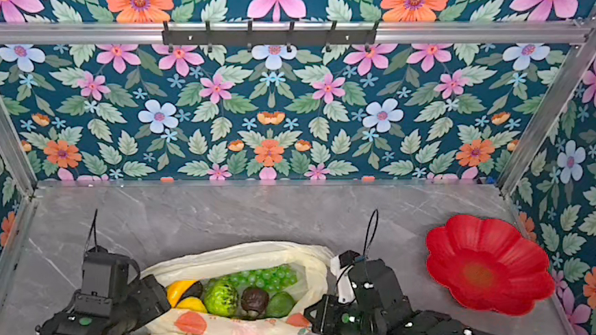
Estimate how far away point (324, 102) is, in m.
1.101
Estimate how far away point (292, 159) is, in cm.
122.4
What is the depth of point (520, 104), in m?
1.100
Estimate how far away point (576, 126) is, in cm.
102.8
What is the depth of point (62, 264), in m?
1.086
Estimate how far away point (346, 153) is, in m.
1.201
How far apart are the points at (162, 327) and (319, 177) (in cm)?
58.0
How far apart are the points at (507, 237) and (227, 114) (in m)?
0.666
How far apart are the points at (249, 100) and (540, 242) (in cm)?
73.6
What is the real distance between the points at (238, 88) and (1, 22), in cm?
47.1
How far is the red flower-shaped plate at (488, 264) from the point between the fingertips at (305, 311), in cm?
46.0
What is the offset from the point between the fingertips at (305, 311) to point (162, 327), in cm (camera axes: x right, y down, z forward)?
-25.7, 2.7, -1.3
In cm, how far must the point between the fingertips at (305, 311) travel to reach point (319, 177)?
45.2
